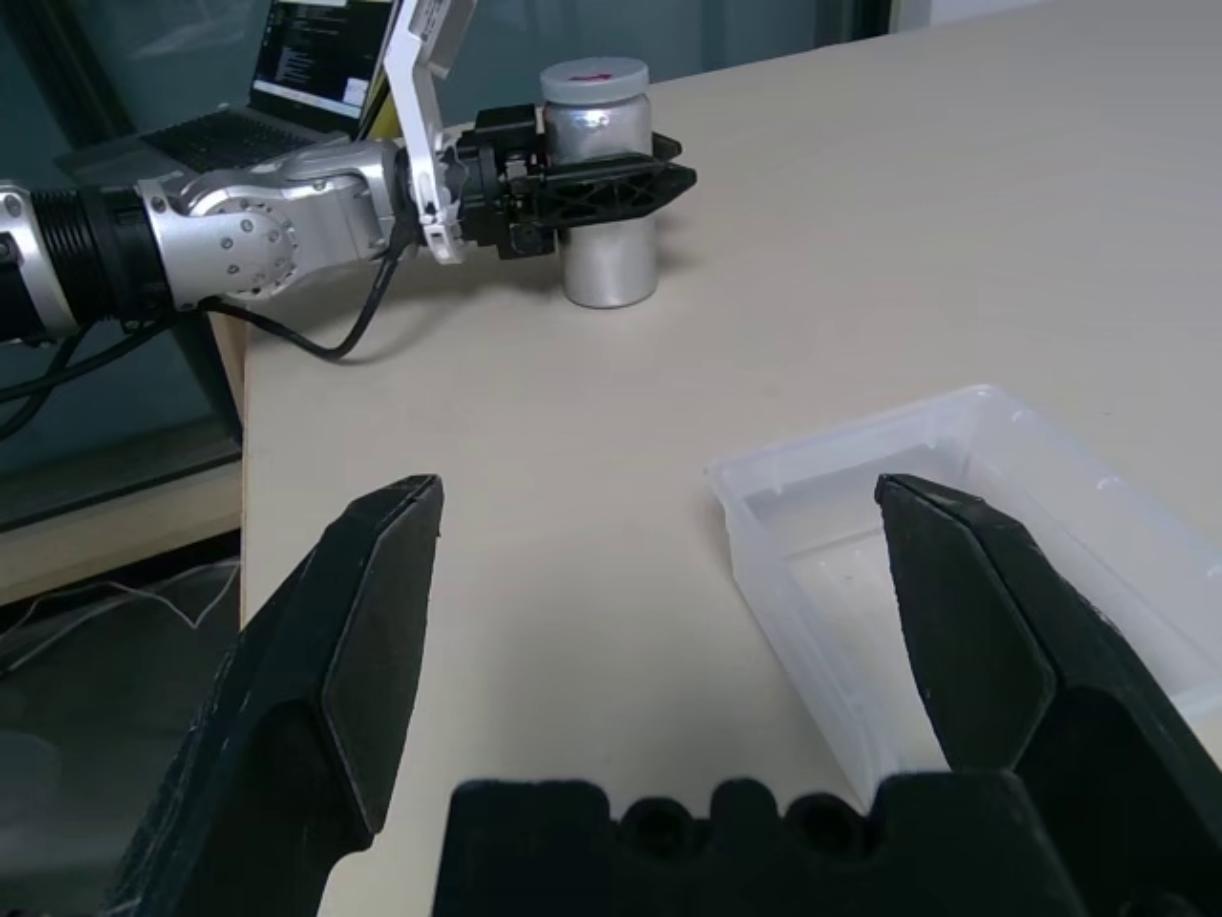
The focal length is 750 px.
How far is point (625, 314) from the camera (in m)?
0.41
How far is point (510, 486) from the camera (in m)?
0.30
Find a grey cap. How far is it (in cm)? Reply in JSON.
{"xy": [596, 81], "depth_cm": 35.6}
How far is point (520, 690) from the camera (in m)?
0.22
